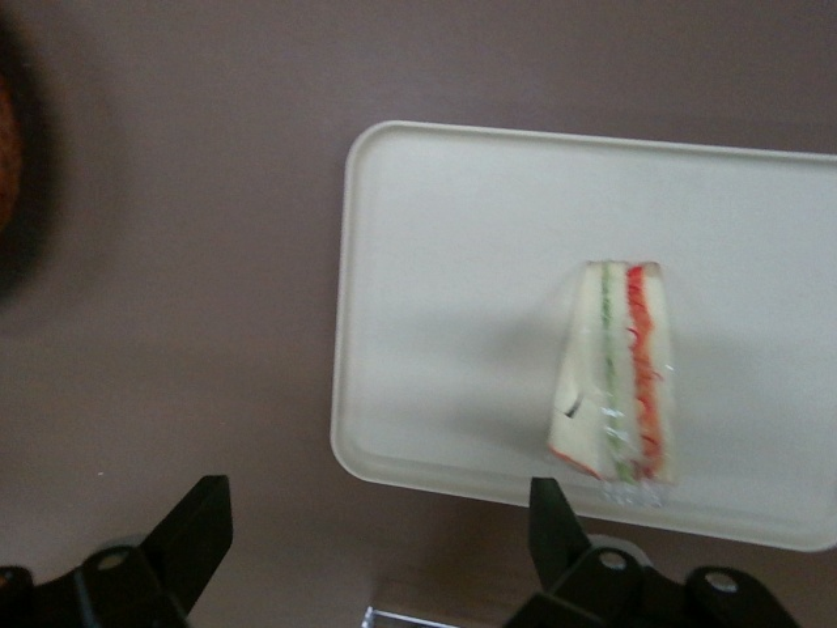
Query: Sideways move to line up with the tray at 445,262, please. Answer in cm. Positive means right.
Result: 3.0
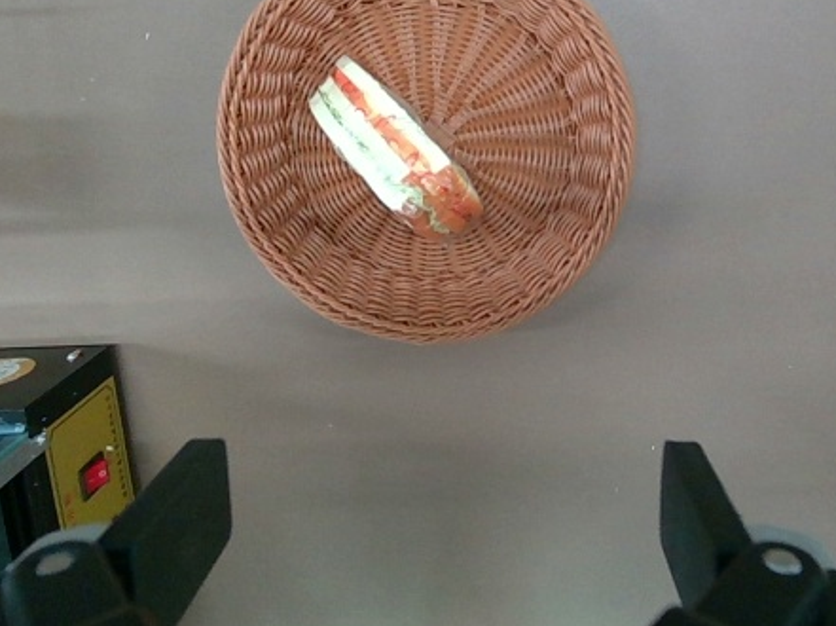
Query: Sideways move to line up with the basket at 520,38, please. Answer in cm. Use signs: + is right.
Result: 2.5
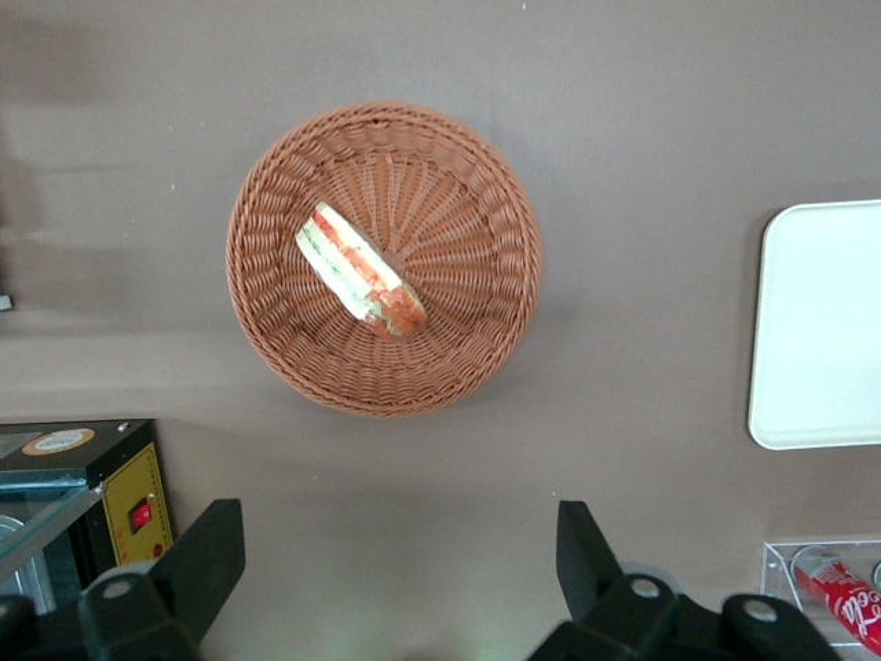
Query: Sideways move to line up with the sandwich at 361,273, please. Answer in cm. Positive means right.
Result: -5.5
